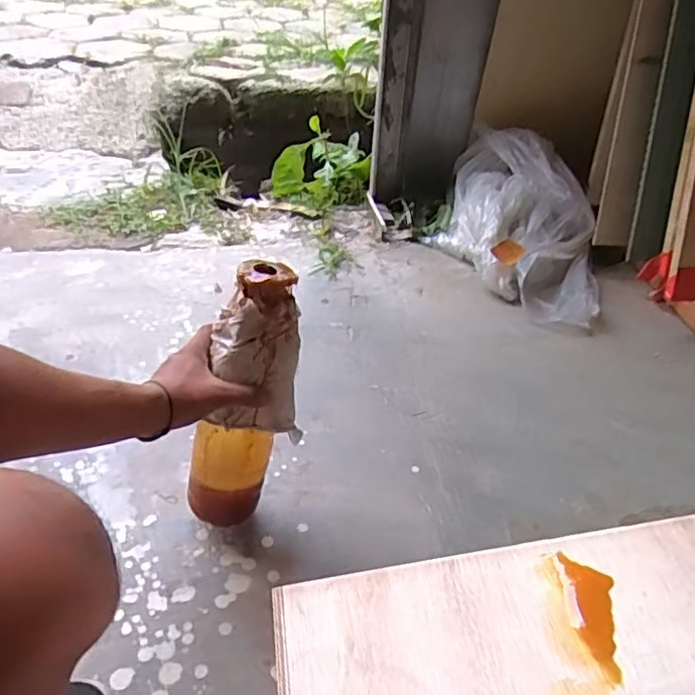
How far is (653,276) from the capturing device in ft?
3.996

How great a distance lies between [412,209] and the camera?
1446 mm

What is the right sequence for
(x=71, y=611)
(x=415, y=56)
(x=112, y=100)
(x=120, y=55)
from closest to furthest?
(x=71, y=611), (x=415, y=56), (x=112, y=100), (x=120, y=55)

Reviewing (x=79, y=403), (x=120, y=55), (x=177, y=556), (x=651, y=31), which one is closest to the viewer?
(x=79, y=403)

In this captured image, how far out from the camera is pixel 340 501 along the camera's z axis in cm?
79.0

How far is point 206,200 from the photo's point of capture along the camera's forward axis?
1.483 meters

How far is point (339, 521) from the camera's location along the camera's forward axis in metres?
0.765

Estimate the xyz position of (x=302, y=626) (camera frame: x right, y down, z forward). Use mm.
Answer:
(-38, 236, 523)

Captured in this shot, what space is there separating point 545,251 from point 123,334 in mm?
821

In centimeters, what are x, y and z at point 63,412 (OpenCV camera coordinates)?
(-21.4, 4.9, 46.7)

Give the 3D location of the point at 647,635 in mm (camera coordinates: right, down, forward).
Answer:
(241, 232, 497)

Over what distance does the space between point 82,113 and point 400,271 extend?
103.7 cm

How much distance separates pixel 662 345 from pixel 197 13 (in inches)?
83.79

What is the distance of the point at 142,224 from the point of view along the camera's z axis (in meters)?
1.371

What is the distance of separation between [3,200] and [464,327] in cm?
112.2

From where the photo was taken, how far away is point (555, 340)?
1097 millimetres

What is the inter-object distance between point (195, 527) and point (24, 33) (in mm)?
1921

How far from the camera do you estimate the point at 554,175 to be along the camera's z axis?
126.2 cm

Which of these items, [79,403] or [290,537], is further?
[290,537]

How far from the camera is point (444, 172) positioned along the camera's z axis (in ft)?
4.817

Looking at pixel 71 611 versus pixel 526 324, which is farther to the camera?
pixel 526 324

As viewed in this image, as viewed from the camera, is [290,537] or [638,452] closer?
[290,537]

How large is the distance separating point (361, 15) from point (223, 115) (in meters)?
1.133
